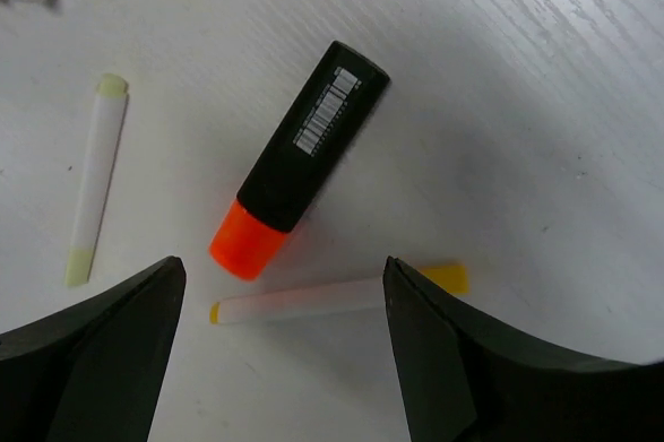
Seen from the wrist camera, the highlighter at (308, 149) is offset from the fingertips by 0.8 centimeters to the right.
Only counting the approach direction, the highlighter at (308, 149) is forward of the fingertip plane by 4.3 centimeters.
